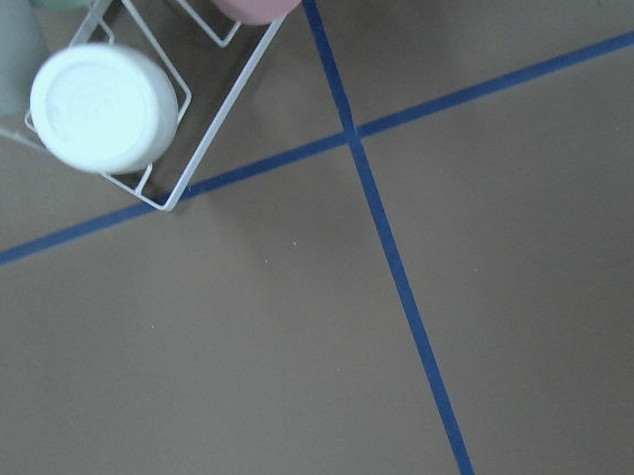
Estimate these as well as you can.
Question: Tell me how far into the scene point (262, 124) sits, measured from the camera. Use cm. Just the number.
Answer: 40.5

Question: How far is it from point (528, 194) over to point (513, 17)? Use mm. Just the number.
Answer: 135

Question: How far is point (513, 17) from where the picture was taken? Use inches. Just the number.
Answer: 15.5

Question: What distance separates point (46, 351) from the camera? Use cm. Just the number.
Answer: 40.9

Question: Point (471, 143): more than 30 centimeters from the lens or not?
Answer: yes

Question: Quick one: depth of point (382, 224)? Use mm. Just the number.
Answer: 396

